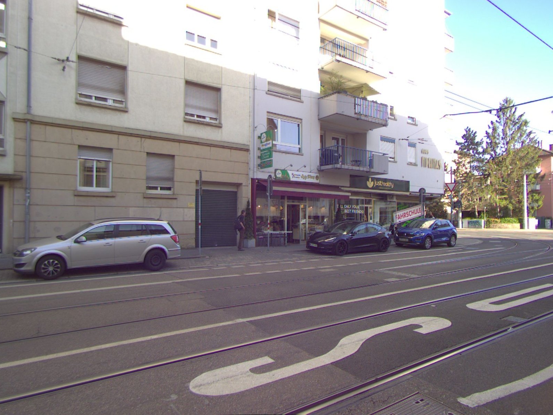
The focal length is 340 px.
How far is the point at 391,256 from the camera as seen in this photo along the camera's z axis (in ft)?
42.3

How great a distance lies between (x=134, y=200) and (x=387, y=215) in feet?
58.4

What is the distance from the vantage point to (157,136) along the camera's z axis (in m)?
14.0

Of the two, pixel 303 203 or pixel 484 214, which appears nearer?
pixel 303 203

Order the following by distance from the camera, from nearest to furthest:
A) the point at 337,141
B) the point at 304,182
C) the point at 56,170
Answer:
the point at 56,170
the point at 304,182
the point at 337,141

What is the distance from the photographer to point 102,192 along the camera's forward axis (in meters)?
12.8

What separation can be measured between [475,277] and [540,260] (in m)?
5.08

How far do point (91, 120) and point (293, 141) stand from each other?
10007mm

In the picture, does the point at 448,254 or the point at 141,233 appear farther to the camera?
the point at 448,254

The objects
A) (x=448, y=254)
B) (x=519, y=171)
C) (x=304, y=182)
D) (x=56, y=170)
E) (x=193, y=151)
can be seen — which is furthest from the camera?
(x=519, y=171)

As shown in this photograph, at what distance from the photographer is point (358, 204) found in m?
25.9

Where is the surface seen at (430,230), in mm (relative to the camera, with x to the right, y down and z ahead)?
(8178, 1172, 18409)

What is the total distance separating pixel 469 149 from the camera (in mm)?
60351

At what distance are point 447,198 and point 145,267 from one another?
219 feet

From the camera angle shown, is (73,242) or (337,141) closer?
(73,242)

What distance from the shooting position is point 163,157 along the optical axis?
1439 centimetres

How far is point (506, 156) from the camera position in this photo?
64.2 meters

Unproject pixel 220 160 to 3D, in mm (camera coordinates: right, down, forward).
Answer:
(-2614, -2102, 15756)

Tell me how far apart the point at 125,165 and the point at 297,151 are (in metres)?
8.89

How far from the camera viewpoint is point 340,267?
989cm

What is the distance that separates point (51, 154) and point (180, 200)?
16.4ft

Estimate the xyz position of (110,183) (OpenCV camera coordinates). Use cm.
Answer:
(-644, -88, 1295)

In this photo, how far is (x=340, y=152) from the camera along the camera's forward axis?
22.6m
